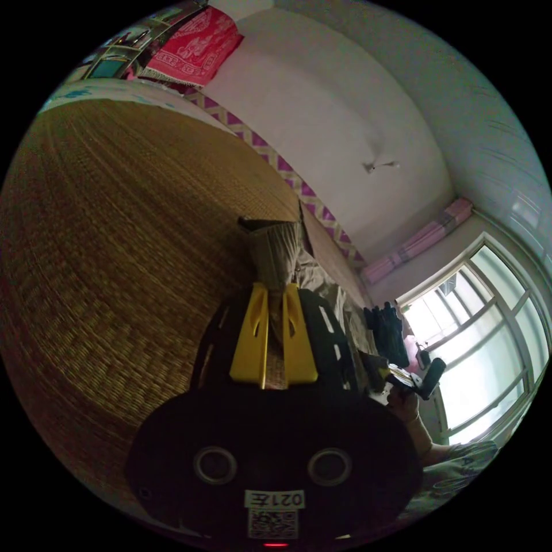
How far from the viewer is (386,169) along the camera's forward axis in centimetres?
181.0

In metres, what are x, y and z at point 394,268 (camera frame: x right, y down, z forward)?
(2.116, -0.235, 2.547)

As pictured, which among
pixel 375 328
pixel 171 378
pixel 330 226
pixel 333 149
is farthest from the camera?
pixel 330 226

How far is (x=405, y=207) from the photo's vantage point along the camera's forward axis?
7.154 feet

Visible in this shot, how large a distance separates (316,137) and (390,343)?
98.88 inches

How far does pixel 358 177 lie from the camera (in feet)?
6.51

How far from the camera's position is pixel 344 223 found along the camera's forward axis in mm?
2522

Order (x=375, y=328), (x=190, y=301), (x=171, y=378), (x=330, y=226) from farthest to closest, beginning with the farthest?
(x=330, y=226) > (x=375, y=328) > (x=190, y=301) > (x=171, y=378)

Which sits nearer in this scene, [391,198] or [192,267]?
[192,267]

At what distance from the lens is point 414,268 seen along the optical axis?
2.28 m

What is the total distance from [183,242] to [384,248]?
3.42 meters

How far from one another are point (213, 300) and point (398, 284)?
10.037ft

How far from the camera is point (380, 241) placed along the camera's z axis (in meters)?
2.68

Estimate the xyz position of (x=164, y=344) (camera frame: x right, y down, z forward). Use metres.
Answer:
(-0.143, 0.078, 0.161)

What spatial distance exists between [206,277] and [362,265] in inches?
130.39

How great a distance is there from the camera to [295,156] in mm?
1865

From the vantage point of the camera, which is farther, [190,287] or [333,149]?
[333,149]

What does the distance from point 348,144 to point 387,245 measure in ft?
6.49

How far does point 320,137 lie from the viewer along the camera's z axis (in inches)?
65.23

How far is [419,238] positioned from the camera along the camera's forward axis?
220.3 cm

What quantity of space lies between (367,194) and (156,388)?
9.650ft

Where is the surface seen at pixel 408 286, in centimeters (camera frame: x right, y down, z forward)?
(218.5, 9.6, 224.1)

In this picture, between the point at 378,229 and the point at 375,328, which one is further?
the point at 378,229
